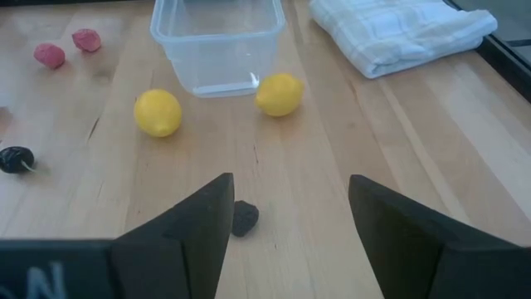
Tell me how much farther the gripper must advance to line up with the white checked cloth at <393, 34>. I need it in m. 0.254 metres
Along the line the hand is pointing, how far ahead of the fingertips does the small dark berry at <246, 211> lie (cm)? 8.5 centimetres
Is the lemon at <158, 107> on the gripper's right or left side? Left
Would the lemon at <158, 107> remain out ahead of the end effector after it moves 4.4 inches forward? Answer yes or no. Yes
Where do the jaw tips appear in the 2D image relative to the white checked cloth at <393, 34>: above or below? Below
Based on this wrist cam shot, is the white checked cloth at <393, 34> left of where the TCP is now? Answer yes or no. No
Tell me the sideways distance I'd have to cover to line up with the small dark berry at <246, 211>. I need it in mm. Left: 27 millimetres
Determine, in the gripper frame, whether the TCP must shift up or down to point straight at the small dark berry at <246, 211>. Down
